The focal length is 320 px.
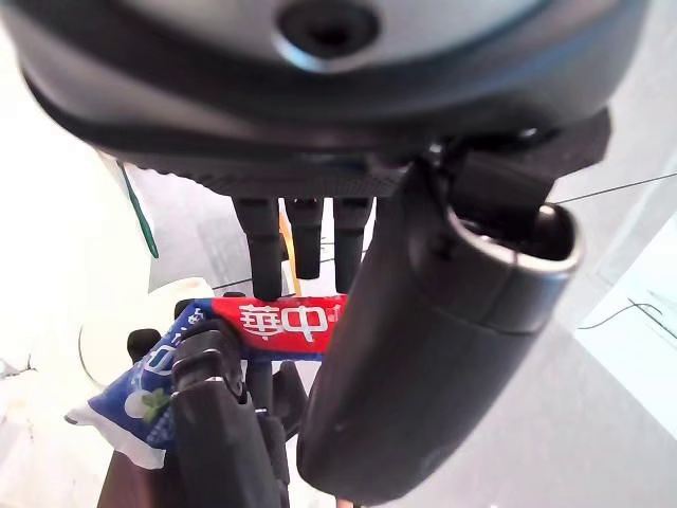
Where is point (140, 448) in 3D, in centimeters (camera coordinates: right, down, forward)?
(-7.1, 6.6, 11.4)

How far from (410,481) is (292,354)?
72 millimetres

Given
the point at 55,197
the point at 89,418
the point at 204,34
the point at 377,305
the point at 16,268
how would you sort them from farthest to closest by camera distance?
the point at 55,197
the point at 16,268
the point at 89,418
the point at 377,305
the point at 204,34

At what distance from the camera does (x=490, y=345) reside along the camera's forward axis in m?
0.055

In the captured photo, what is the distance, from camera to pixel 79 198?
0.385 m

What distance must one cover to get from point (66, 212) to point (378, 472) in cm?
44.2

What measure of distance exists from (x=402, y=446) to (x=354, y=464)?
0.57 inches

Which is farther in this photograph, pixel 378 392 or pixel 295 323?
pixel 295 323

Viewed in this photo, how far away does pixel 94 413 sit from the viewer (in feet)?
0.373

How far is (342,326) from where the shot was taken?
7.3 cm

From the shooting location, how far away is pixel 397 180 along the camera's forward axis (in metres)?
0.063

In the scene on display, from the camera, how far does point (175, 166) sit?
0.195 feet

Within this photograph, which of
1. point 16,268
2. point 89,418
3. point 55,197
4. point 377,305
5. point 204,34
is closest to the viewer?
point 204,34

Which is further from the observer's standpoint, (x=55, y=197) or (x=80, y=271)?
(x=55, y=197)

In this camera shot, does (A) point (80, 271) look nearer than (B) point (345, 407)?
No

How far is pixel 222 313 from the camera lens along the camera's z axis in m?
0.138

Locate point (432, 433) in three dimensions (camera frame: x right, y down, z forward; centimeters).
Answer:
(2.0, 3.6, 6.7)

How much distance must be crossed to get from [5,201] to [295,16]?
0.468m

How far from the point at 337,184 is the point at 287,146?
0.019 meters

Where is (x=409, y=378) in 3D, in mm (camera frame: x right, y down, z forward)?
(14, 22, 61)

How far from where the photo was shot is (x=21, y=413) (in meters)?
0.197

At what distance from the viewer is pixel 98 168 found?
413mm

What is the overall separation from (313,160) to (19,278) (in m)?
0.358
